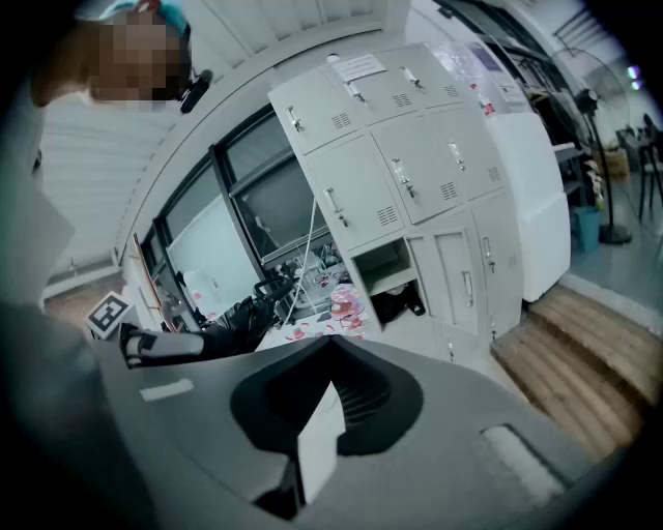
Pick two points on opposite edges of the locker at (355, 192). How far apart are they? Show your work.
True size: about 27.7 cm
Opposite edges: (320, 205), (386, 181)
Apparent size = sqrt((386 - 320)^2 + (205 - 181)^2) = 70 px
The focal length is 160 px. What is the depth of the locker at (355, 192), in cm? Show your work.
Distance = focal length * true size / apparent size = 160 * 27.7 / 70 = 63.3 cm
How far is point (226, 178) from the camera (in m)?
1.38
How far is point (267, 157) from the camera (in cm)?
137.2
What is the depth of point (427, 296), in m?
0.63
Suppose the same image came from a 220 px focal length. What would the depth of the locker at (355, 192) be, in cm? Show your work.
Distance = focal length * true size / apparent size = 220 * 27.7 / 70 = 87.1 cm
